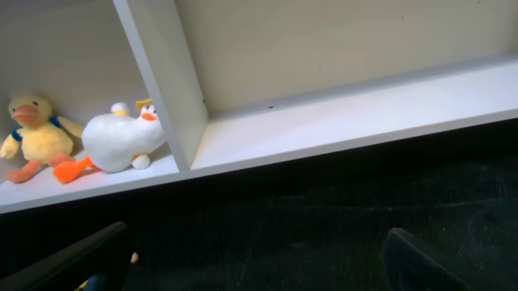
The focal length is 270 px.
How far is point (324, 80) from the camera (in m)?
0.470
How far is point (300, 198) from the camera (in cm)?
36.7
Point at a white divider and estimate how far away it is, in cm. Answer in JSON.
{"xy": [150, 18], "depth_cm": 28.7}
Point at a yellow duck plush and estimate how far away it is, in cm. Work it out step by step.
Location: (42, 137)
Edges: (35, 174), (49, 102)
Span in pixels = √((49 − 35)² + (174 − 102)²) = 73 px
True span ≈ 11.8 cm
Distance = focal length × true span / span in pixels = 270 × 11.8 / 73 = 43.6 cm
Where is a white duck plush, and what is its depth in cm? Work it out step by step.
Location: (121, 138)
Edges: (101, 115), (112, 171)
Span in pixels = √((112 − 101)² + (171 − 115)²) = 57 px
True span ≈ 7.5 cm
Distance = focal length × true span / span in pixels = 270 × 7.5 / 57 = 35.5 cm
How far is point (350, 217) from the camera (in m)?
0.319
